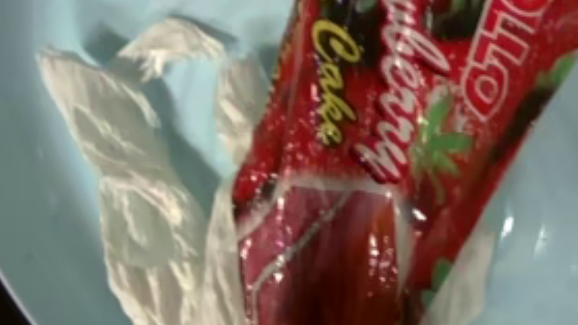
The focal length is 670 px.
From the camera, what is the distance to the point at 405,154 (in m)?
0.092

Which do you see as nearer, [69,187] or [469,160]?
[469,160]

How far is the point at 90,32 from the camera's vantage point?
0.446ft

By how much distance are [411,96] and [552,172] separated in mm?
37

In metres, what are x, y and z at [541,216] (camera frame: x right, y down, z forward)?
(0.045, 0.010, 0.116)

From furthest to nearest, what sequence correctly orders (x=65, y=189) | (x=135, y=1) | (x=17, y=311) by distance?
(x=17, y=311) > (x=65, y=189) > (x=135, y=1)

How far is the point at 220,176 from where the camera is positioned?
0.142 meters

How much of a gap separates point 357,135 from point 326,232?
0.048 ft

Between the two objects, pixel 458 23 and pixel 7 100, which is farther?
pixel 7 100

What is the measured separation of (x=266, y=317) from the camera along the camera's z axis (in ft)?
0.333

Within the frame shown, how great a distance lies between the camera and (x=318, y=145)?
3.70 inches

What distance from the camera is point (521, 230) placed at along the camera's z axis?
119 mm

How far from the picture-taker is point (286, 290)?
0.324ft

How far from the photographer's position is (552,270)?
120 millimetres

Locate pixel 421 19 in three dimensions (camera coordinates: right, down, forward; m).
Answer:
(0.018, -0.019, 0.087)

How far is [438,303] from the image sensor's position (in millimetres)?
111

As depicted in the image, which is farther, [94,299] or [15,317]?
[15,317]

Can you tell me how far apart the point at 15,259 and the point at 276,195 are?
0.292ft

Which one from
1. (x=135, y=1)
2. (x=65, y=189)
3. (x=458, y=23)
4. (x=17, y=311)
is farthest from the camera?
(x=17, y=311)

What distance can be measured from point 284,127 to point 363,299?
0.027m

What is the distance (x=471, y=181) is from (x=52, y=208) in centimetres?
10.4

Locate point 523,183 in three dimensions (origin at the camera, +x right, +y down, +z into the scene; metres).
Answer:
(0.041, 0.004, 0.114)

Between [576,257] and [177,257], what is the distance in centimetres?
7.7
